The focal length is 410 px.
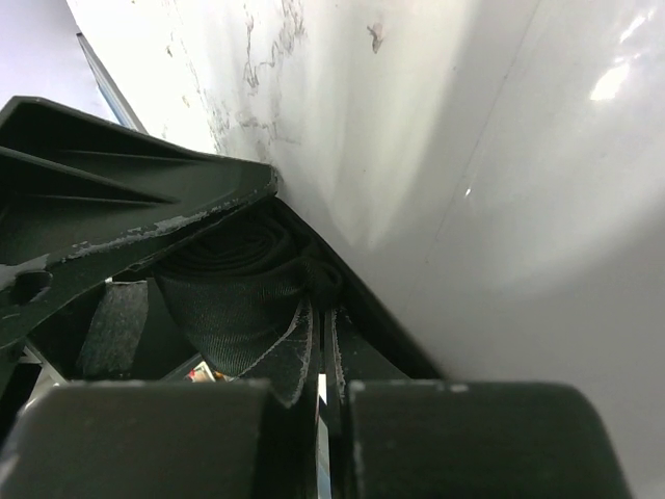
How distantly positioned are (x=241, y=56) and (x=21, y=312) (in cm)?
9.4

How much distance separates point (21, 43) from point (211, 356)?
61.9 cm

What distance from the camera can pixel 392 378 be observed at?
7.9 centimetres

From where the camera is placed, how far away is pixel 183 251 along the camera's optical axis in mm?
138

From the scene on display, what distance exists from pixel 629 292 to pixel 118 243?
110mm

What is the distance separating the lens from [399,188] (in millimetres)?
88

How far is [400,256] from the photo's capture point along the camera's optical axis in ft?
0.33

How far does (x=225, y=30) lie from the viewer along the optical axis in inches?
5.07

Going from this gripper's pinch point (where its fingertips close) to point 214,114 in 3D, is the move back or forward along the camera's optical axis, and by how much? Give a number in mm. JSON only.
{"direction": "forward", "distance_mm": 32}

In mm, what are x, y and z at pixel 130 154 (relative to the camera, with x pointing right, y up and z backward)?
(-67, 32, -134)

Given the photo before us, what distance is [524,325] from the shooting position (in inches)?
2.95

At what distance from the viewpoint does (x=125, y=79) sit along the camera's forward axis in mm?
363

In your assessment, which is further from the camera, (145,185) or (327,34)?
(145,185)

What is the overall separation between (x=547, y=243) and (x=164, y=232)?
98 mm

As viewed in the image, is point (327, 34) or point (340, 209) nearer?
point (327, 34)

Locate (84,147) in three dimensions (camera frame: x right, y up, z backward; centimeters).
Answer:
(-8.0, 3.4, -13.0)

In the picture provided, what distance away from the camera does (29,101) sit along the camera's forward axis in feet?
0.39

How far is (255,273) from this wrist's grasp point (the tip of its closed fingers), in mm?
32

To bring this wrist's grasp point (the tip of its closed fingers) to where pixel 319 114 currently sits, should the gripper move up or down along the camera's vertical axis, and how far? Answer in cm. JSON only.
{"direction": "up", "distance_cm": 5.5}

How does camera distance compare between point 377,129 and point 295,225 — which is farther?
point 295,225

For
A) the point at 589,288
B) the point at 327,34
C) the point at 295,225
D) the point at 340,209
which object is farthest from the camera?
the point at 295,225

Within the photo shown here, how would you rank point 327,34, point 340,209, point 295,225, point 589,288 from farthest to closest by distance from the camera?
point 295,225
point 340,209
point 327,34
point 589,288

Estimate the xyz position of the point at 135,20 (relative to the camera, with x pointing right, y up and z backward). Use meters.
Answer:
(-0.110, 0.130, -0.227)

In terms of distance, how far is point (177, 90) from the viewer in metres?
0.22

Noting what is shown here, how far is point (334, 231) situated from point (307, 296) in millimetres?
24

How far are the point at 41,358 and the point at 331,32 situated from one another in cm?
14.8

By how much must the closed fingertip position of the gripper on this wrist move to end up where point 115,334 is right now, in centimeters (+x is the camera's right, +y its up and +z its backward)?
(-9.2, -1.6, -2.7)
